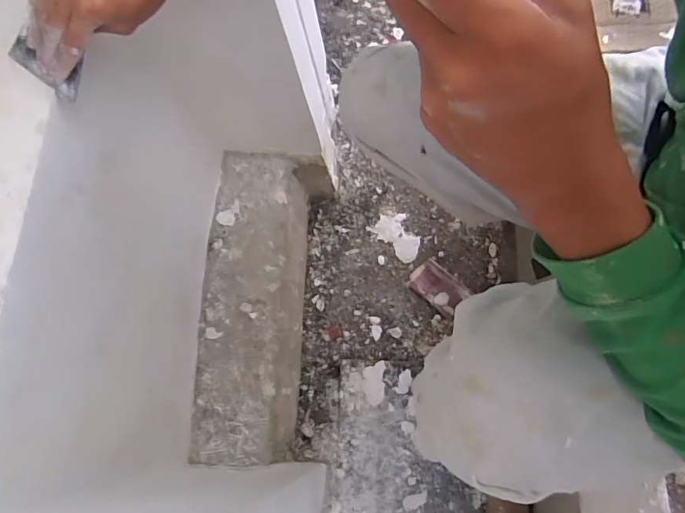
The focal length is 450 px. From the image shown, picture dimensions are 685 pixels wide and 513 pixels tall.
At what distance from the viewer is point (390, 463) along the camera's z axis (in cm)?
84.6

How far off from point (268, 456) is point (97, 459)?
29.4cm

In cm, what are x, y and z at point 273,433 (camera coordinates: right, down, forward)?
(-11.3, 29.4, 73.2)

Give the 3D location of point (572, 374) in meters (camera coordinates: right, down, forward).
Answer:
(0.147, 0.076, 0.287)

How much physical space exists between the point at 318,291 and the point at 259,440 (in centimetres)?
36.1

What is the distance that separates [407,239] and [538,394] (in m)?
0.748

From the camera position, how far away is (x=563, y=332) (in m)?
0.303

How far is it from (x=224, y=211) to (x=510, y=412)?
69.2 centimetres

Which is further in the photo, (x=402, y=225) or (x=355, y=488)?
(x=402, y=225)

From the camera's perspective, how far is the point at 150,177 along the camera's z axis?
65.9cm

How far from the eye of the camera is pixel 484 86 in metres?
0.183

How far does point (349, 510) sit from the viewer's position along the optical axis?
822 mm

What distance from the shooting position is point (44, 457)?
0.412 m

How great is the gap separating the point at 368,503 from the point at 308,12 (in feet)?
2.994

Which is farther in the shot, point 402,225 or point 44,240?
point 402,225

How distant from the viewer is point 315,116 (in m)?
0.847

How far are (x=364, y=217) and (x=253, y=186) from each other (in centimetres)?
29.2

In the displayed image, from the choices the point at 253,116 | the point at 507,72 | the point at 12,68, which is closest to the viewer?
the point at 507,72

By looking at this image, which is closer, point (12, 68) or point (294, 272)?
point (12, 68)

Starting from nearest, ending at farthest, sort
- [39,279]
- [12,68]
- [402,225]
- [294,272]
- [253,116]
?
[39,279] → [12,68] → [253,116] → [294,272] → [402,225]

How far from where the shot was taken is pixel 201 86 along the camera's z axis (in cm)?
71.2

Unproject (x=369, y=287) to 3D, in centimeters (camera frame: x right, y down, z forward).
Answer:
(6.0, 7.0, 99.1)

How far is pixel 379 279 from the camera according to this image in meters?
0.998
